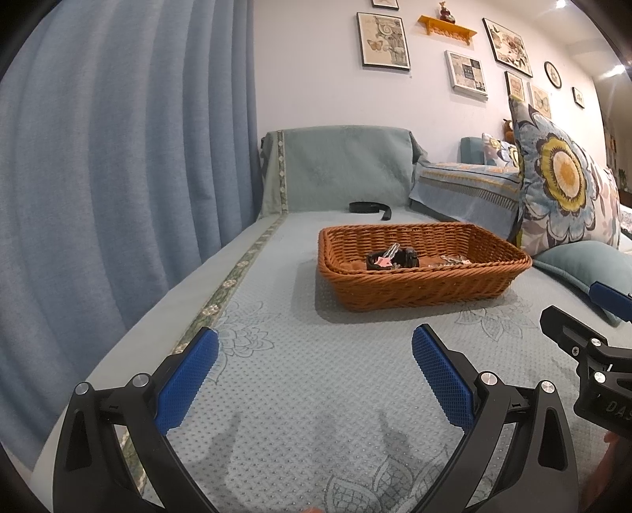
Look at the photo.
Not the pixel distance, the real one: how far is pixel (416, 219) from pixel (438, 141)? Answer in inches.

~31.0 inches

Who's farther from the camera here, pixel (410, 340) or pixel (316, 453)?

Pixel (410, 340)

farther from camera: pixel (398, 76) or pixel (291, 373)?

Pixel (398, 76)

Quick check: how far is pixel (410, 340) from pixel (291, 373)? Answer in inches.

~4.7 inches

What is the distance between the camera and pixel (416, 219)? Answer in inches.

~33.1 inches

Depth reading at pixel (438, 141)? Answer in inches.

~48.1 inches

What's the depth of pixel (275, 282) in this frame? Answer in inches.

~14.6 inches

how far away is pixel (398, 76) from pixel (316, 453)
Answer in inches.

~64.9 inches

